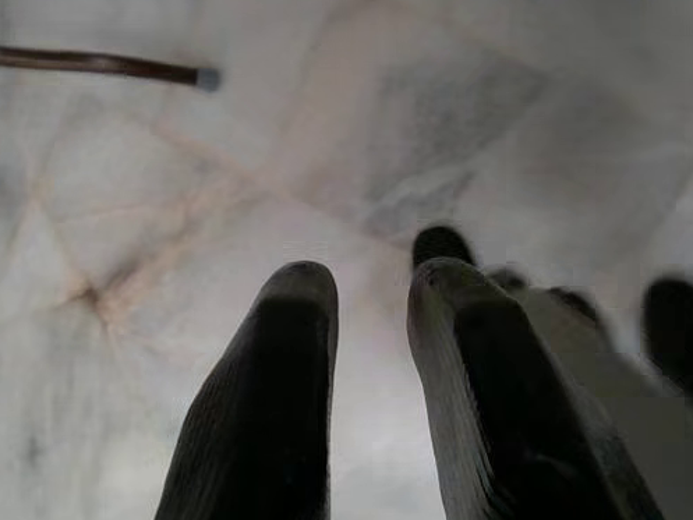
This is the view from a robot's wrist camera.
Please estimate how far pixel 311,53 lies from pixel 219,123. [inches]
5.5 inches
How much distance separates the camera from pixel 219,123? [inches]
26.8 inches
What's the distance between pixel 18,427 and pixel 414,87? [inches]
26.4 inches
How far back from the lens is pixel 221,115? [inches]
26.8 inches
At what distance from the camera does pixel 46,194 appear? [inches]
28.2 inches
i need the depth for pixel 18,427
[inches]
29.2 inches
